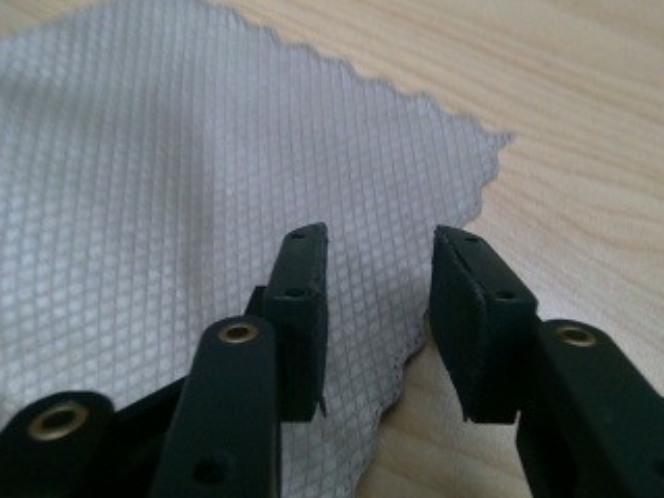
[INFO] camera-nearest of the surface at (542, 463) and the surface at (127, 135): surface at (542, 463)
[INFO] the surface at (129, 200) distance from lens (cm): 12.1
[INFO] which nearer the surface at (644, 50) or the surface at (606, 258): surface at (606, 258)
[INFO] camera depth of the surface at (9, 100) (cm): 12.7
